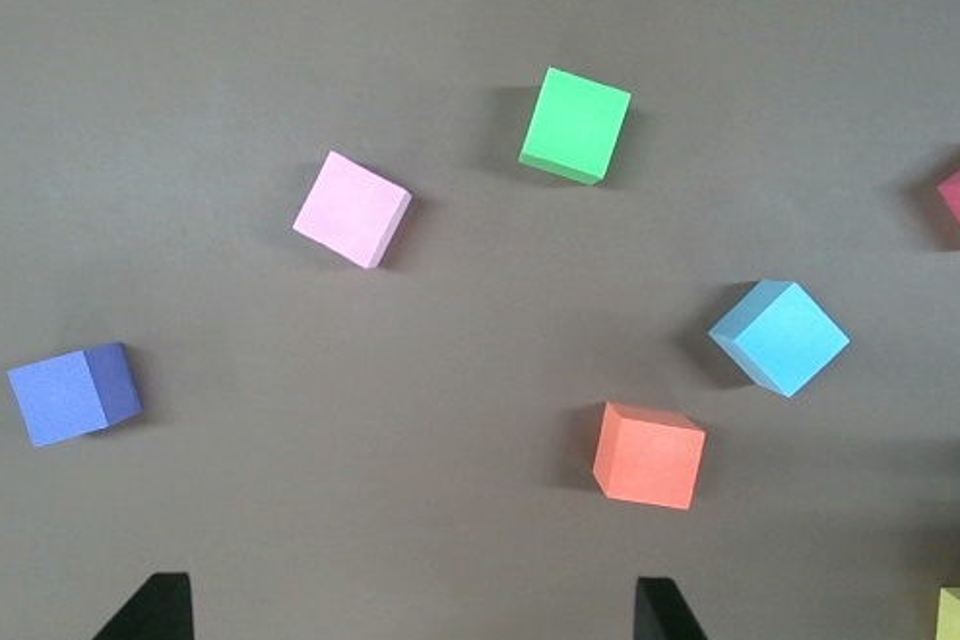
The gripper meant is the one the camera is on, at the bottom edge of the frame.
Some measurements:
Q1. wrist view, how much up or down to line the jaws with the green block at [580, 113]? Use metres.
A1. up 0.185 meters

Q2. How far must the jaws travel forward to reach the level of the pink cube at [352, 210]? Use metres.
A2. 0.380 meters

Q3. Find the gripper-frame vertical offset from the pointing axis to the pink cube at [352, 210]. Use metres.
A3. up 0.118 meters

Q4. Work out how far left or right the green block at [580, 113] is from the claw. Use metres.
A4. right 0.093 meters

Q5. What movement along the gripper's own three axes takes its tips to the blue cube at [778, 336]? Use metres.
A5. right 0.237 meters, up 0.029 meters, forward 0.374 meters

